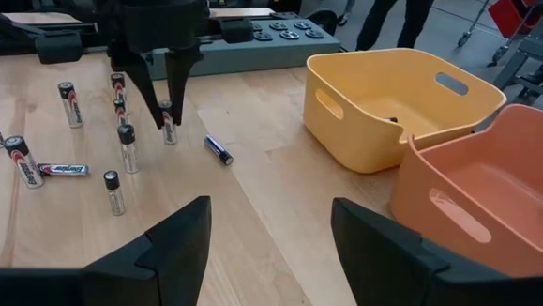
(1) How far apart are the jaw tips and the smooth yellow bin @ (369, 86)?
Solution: Around 36.9cm to the smooth yellow bin @ (369, 86).
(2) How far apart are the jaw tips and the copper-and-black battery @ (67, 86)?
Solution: Around 27.9cm to the copper-and-black battery @ (67, 86).
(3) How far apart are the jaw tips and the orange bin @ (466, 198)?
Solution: Around 16.4cm to the orange bin @ (466, 198).
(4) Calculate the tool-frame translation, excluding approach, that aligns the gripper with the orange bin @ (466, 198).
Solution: The gripper should go 13.6cm right and 4.2cm down.
